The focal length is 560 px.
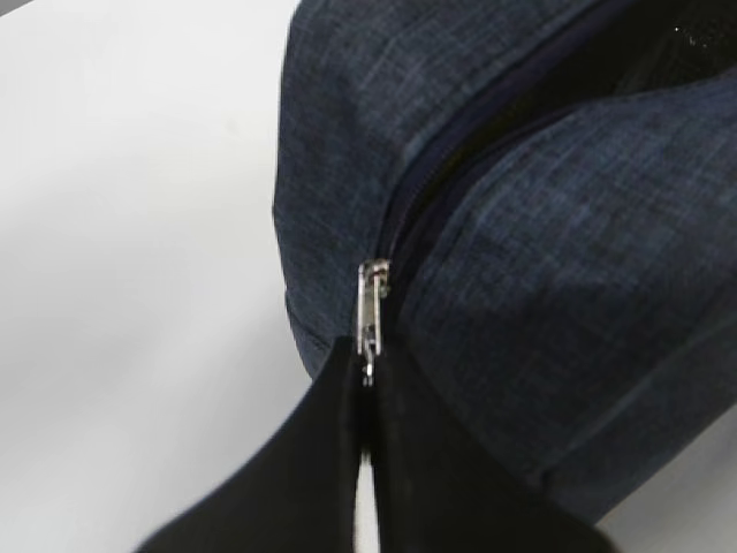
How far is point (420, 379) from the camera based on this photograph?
0.10 m

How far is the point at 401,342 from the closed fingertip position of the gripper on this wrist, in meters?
0.01

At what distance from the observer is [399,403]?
89mm

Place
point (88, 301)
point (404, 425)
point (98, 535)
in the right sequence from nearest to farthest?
point (404, 425) → point (98, 535) → point (88, 301)

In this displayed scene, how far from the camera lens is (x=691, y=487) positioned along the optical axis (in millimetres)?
233

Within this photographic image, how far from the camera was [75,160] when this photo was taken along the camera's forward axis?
41.4cm

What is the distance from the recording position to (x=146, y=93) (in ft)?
1.50

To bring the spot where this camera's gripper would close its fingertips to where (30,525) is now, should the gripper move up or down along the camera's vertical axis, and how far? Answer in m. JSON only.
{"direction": "down", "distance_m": 0.096}

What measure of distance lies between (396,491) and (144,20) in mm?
572

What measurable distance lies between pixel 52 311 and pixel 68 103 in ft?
0.70

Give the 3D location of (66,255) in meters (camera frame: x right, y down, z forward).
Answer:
(-0.190, 0.000, 0.356)

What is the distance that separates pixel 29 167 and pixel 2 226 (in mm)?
58

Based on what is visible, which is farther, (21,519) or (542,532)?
(21,519)

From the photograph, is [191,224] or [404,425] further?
[191,224]

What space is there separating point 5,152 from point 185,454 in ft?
1.00

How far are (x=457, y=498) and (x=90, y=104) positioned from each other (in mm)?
481

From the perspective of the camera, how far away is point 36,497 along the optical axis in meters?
0.26

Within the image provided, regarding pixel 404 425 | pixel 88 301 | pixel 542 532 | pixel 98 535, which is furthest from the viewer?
pixel 88 301

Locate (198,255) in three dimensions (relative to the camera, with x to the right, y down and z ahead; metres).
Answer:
(-0.104, 0.000, 0.342)

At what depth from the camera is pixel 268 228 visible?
1.146 ft

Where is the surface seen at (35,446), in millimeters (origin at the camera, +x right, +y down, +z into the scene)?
(-164, 93, 278)

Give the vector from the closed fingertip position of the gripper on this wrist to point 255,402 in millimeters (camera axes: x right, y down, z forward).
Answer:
(-56, 47, 157)

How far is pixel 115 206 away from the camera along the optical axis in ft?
1.24

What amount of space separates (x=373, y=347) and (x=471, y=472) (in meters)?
0.04

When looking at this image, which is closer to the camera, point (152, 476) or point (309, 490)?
point (309, 490)

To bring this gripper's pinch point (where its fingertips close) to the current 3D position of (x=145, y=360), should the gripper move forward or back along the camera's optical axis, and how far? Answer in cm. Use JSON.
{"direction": "forward", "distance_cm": 18.0}

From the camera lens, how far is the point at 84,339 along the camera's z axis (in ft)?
1.03
